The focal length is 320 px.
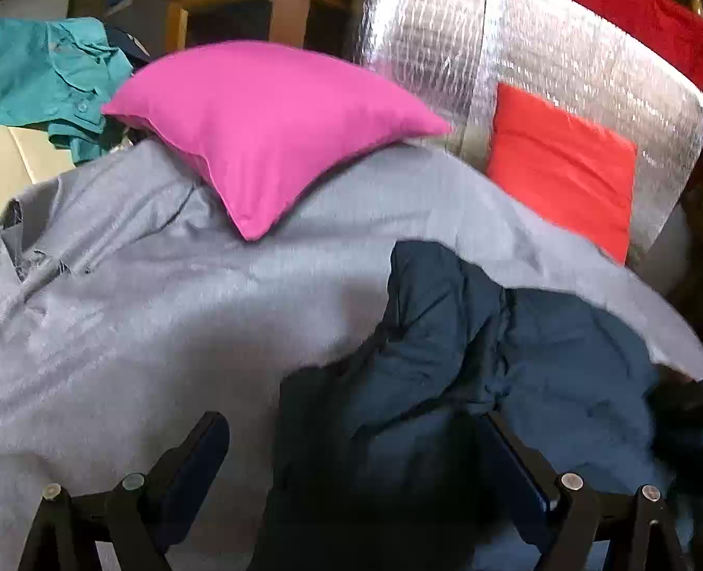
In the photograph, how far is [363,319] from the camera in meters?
0.266

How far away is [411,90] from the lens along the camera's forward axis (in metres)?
0.729

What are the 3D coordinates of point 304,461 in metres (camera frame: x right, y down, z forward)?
(-0.019, 0.071, 0.116)

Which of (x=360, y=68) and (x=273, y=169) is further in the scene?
(x=360, y=68)

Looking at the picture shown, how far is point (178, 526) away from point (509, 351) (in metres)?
0.162

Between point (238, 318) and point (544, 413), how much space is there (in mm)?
220

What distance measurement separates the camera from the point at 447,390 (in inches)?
5.37

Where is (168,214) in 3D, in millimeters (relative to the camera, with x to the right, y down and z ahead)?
(-231, -97, 356)

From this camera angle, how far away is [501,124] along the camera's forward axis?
0.625m

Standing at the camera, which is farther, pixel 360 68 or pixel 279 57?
pixel 360 68

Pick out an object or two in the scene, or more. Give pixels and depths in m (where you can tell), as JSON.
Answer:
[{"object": "pink pillow", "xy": [267, 124], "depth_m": 0.276}, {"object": "navy puffer jacket", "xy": [533, 354], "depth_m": 0.148}, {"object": "red cushion", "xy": [565, 166], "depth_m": 0.564}, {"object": "silver foil panel", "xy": [455, 46]}]

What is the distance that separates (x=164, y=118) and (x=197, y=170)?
0.079 m

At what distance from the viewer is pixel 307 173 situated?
1.012 ft

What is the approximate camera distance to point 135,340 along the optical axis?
0.206 meters

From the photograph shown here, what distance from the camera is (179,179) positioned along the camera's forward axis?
0.362 m

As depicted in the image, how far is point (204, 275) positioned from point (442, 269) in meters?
0.200

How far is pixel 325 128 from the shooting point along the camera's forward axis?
0.305 metres
